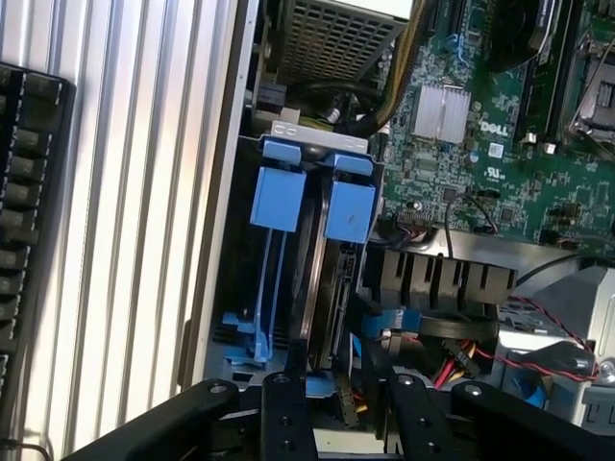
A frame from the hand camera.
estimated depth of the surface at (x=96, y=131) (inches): 12.0
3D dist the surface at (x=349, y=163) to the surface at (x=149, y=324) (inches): 9.8
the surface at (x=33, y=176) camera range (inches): 10.6
